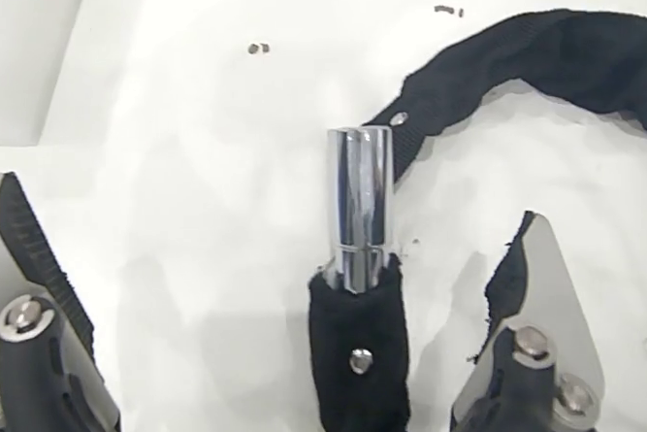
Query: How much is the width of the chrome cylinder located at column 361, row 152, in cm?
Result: 1.7 centimeters, roughly.
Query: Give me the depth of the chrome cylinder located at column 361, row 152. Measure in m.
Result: The chrome cylinder located at column 361, row 152 sits about 0.132 meters away.
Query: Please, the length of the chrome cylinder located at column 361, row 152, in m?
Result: My estimate is 0.048 meters.
